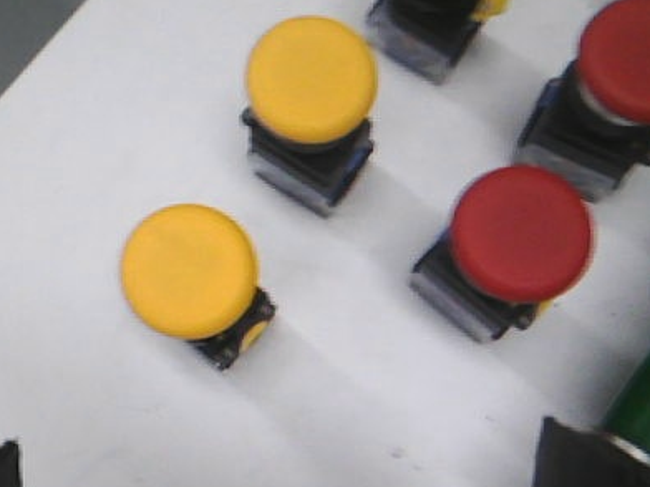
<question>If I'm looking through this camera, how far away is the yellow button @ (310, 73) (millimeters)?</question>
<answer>approximately 231 mm</answer>
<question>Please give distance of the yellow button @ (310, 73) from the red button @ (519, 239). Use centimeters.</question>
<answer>approximately 7.4 cm</answer>
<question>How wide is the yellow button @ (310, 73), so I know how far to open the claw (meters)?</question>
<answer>approximately 0.037 m</answer>
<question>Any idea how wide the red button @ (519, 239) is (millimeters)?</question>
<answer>approximately 37 mm</answer>
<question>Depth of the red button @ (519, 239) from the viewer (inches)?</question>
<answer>approximately 8.6 in</answer>
